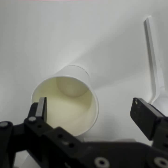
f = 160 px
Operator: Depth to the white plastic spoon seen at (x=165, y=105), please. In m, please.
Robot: 0.25 m
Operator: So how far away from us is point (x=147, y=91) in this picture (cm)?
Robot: 26 cm
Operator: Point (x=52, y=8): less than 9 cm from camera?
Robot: no
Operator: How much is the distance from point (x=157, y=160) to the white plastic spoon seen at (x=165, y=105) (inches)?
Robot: 8 in
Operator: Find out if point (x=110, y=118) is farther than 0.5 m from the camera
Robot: no
